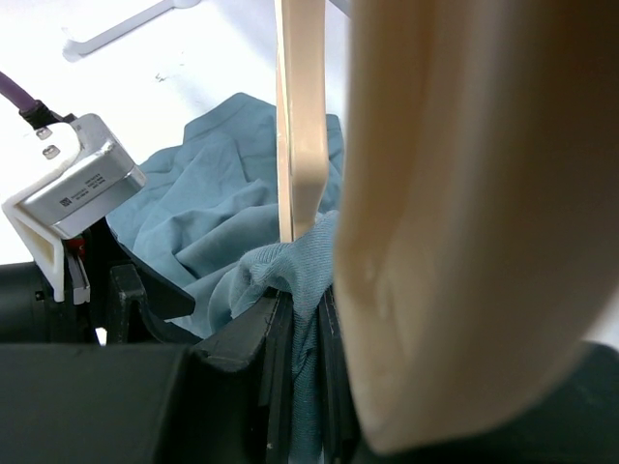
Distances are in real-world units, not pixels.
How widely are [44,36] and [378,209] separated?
2.111 ft

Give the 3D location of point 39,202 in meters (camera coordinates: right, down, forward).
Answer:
(-0.096, -0.010, 0.136)

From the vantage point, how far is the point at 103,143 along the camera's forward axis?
144 mm

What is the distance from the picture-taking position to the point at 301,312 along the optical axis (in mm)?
101

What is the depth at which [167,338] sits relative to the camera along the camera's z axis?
201mm

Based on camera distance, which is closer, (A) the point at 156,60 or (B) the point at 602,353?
(B) the point at 602,353

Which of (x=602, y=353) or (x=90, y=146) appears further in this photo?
(x=90, y=146)

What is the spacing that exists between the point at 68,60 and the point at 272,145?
30.8 cm

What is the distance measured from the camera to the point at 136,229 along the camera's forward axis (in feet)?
1.34

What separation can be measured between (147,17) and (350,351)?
0.62 meters

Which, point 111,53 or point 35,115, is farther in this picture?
point 111,53

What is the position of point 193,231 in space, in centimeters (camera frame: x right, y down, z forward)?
(-11.2, 0.1, 38.0)

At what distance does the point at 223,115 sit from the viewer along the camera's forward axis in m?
0.50

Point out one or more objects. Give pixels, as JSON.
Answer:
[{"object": "hanger", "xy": [464, 222]}, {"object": "t-shirt", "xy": [290, 261]}]

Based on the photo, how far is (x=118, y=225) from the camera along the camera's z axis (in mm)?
414

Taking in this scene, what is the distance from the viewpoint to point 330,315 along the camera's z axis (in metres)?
0.10

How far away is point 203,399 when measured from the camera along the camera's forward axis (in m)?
0.04

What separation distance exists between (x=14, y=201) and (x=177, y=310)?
0.17 m
